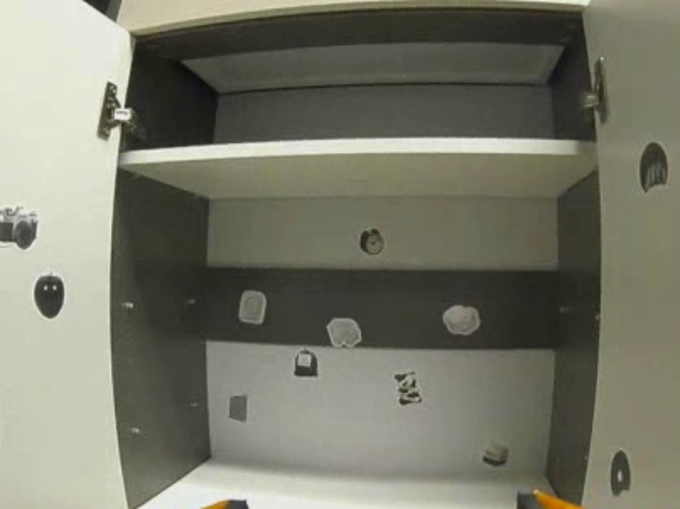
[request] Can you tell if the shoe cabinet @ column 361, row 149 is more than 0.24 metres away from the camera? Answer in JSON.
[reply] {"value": true}
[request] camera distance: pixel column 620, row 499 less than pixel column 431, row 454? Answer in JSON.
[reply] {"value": true}
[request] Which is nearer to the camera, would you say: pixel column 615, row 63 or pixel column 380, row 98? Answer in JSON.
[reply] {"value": "pixel column 615, row 63"}
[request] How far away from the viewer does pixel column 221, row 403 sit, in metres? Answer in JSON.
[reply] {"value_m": 0.760}
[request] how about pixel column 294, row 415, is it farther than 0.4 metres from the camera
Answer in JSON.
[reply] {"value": true}
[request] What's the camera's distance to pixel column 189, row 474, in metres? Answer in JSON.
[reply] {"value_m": 0.667}
